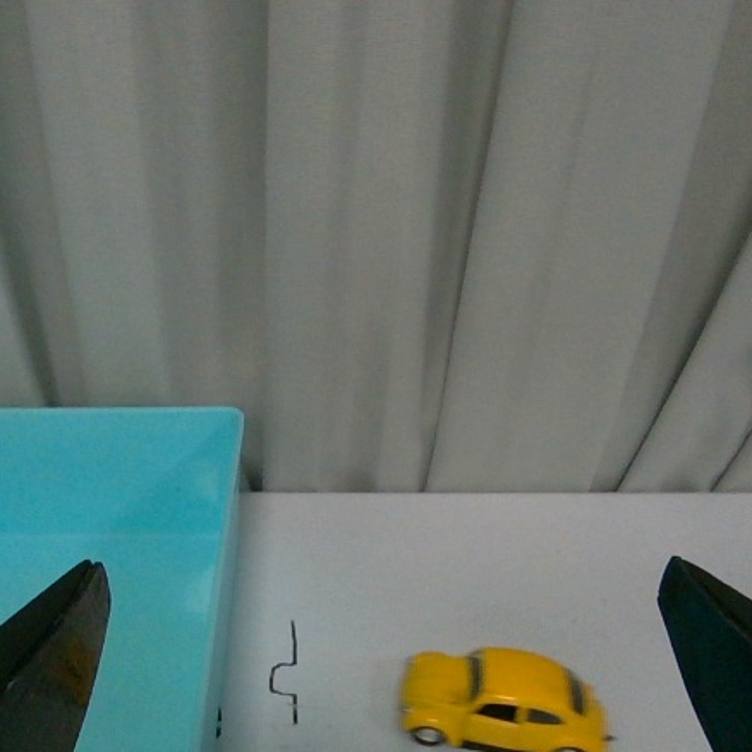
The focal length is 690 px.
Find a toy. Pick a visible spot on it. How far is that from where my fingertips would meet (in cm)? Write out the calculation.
Where the fingertips would meet: pixel (372, 566), depth ~ 10.2 cm
Toy: pixel (512, 703), depth ~ 33.7 cm
Forward = object depth - fingertip depth = 33.7 - 10.2 = 23.5 cm
Right of the fingertips ~ 9.0 cm
Down from the fingertips ~ 11.8 cm
Distance = sqrt(forward**2 + right**2 + down**2) = sqrt(23.5**2 + 9.0**2 + 11.8**2) = 27.8 cm
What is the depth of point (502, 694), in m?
0.338
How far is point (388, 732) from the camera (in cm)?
36.7
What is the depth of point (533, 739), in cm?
34.3
